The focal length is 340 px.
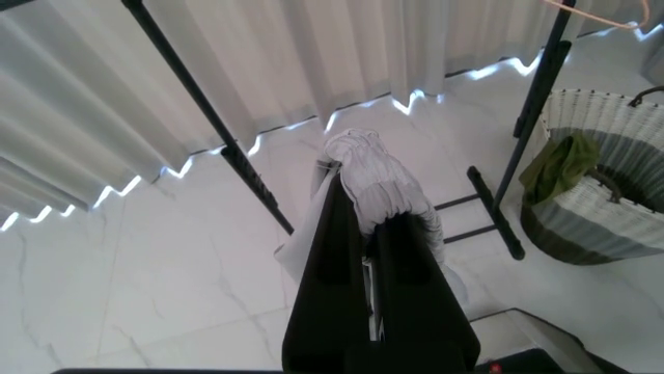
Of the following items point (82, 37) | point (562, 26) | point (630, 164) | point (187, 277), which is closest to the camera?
point (562, 26)

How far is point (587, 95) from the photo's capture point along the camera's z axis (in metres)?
0.954

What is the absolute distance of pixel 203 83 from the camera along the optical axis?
1.351m

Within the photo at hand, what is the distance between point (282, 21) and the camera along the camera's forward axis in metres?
1.253

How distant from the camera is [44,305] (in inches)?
59.21

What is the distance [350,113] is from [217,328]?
114.1 cm

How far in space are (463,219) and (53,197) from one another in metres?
1.924

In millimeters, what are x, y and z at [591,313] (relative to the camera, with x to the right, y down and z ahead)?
(824, 396, 1063)

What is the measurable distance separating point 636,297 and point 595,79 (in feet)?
3.197

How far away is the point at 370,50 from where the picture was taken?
57.63 inches

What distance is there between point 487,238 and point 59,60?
1.672 metres

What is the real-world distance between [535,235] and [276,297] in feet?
3.166

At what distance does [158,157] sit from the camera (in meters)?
1.646

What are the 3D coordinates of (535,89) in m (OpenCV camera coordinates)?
(0.462, -0.224, 0.759)

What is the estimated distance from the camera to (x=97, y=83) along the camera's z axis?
129.1 centimetres

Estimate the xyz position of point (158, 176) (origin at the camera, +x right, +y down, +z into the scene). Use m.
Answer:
(-0.912, -0.065, 1.753)

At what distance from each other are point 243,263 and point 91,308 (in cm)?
71.0

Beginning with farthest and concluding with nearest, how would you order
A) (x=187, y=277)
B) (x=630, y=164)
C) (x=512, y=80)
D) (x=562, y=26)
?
(x=512, y=80)
(x=187, y=277)
(x=630, y=164)
(x=562, y=26)

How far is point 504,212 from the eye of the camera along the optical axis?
1.278 m

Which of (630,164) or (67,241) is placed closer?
(630,164)

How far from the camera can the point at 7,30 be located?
107.3 cm

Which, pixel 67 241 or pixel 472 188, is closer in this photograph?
pixel 472 188

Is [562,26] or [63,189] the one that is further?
[63,189]
